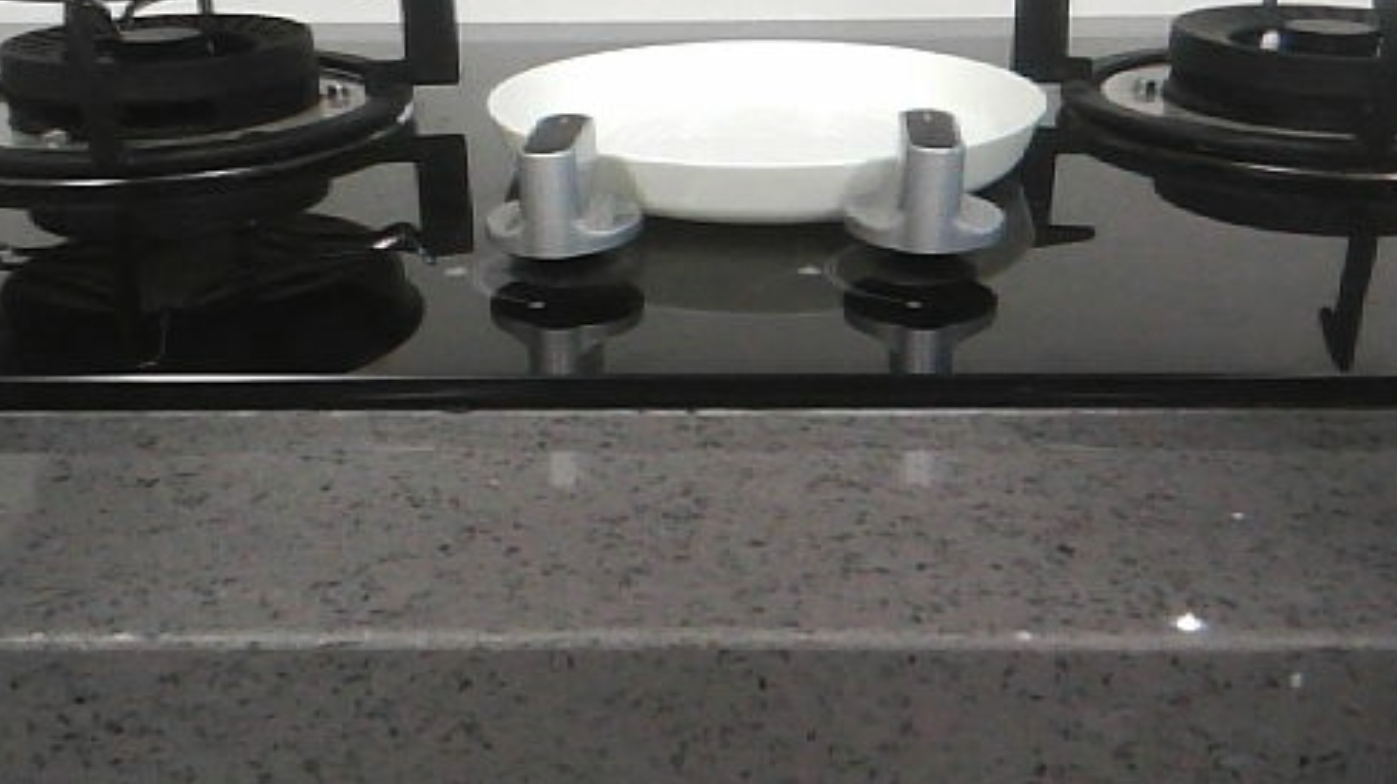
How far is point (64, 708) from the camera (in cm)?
23.8
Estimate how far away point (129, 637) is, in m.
0.235
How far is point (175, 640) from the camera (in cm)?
23.4
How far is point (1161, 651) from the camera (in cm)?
23.1
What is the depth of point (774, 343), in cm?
86.2
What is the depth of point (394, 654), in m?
0.232
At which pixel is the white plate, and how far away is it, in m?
(779, 143), 0.272 m
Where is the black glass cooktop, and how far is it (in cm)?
(454, 269), 83.7 cm
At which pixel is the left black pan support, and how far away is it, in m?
(366, 141), 0.492 m
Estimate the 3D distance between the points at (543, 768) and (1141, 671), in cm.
10.2
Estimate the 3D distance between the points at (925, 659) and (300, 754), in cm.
10.8
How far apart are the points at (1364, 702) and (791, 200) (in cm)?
20.8
